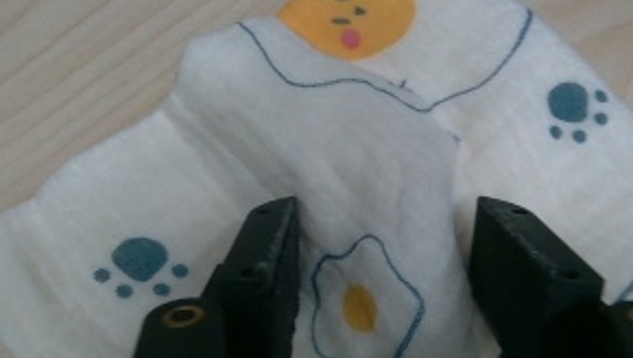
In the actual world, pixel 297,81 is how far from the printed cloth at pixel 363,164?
The vector from pixel 297,81 to the printed cloth at pixel 363,164 has a length of 1.0 inches.
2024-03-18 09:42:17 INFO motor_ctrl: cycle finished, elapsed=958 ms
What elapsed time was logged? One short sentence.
The logged elapsed time was 958 ms.
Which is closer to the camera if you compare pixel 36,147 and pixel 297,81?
Depth-wise, of pixel 36,147 and pixel 297,81, the nearer is pixel 297,81.
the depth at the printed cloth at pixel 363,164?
Measured from the camera, the printed cloth at pixel 363,164 is 3.6 inches away.
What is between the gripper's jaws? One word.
Fabric
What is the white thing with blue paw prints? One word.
Cloth
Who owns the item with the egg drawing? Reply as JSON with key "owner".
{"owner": "can't tell from the photo"}
